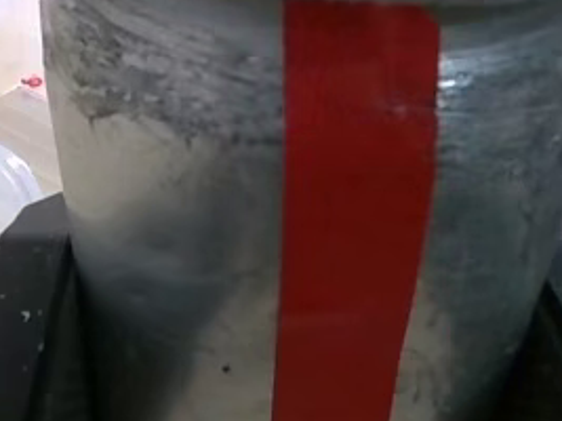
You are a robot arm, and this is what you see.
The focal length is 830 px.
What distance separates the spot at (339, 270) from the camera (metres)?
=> roughly 0.060 metres
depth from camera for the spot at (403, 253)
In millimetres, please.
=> roughly 60 millimetres
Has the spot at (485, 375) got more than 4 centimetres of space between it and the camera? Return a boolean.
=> true
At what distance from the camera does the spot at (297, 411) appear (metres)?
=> roughly 0.067 metres
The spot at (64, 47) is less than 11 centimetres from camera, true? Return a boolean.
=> true
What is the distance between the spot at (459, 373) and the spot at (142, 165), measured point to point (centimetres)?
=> roughly 3.1 centimetres
